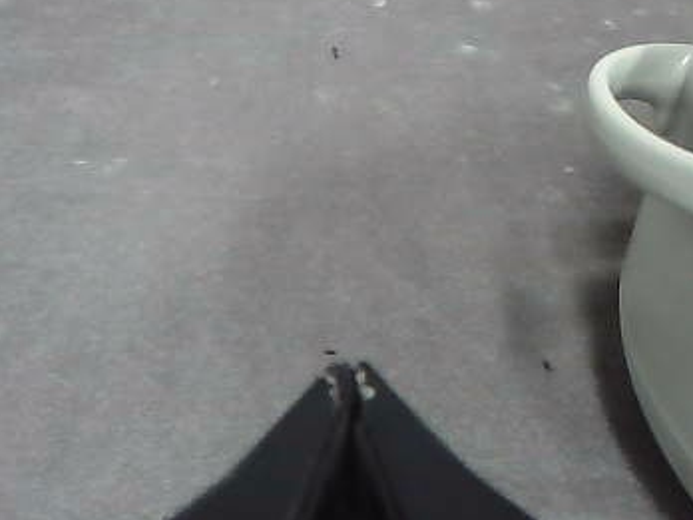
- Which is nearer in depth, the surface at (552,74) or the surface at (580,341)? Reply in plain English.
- The surface at (552,74) and the surface at (580,341) differ in depth, and the closer of them is the surface at (580,341).
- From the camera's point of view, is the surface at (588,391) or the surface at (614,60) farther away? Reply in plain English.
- Of the surface at (614,60) and the surface at (588,391), the camera is farther from the surface at (588,391).
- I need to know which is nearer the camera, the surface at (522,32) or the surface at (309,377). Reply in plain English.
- Comparing the surface at (522,32) and the surface at (309,377), the smaller distance from the camera belongs to the surface at (309,377).
